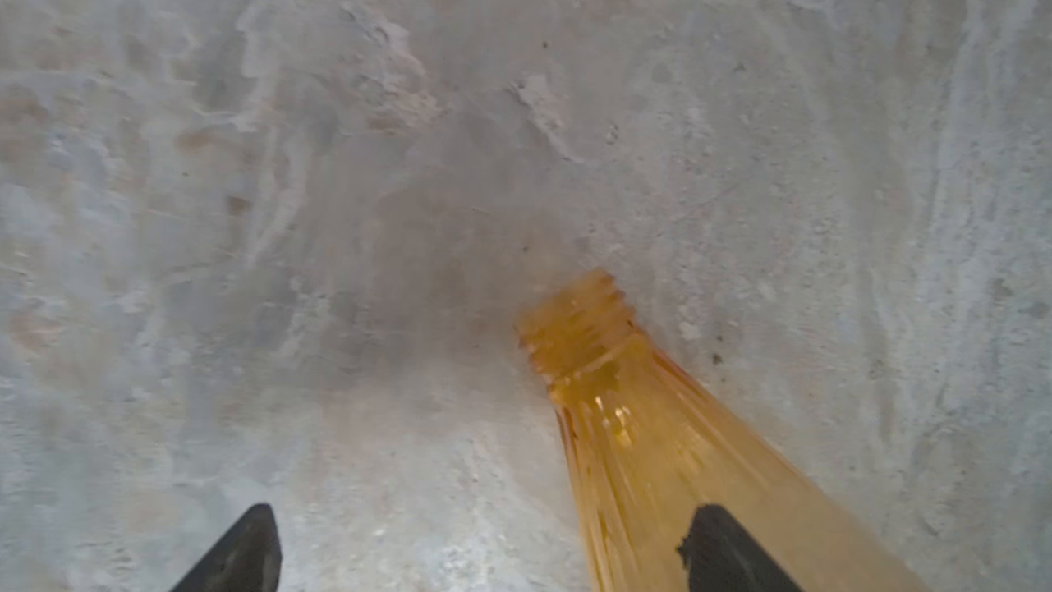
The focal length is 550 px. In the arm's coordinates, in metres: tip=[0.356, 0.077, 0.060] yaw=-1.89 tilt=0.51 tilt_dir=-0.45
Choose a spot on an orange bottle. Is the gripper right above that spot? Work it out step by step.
Orange bottle: at (663, 453)
Going straight down, the gripper lands at: (472, 433)
Gap right in the image ≈ 0.051 m
Gap up in the image ≈ -0.005 m
Image right, in the arm's axes = (cos(yaw), sin(yaw)) = (cos(-1.89), sin(-1.89)) = (-0.314, -0.949)
Image up, in the arm's axes = (-sin(yaw), cos(yaw)) = (0.949, -0.314)
Move = gap right · image right + gap up · image up = 0.051 · (-0.314, -0.949) + (-0.005) · (0.949, -0.314) = (-0.021, -0.047) m
Target = tip + move = (0.356, 0.077) + (-0.021, -0.047) = (0.335, 0.030) m
Length of the move = √((-0.021)² + (-0.047)²) = 0.051 m
Lined up (within 0.02 m)? 0.051 ≥ 0.02, so no
